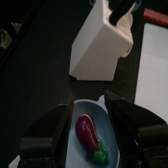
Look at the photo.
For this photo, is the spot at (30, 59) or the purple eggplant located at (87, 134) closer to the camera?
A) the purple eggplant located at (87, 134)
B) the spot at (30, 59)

A

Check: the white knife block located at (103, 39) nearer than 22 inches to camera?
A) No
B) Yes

B

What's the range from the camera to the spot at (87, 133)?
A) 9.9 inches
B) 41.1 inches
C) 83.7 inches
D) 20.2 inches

A

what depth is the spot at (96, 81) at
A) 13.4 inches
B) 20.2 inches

A

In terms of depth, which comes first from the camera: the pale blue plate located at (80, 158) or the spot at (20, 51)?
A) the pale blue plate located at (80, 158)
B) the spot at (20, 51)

A

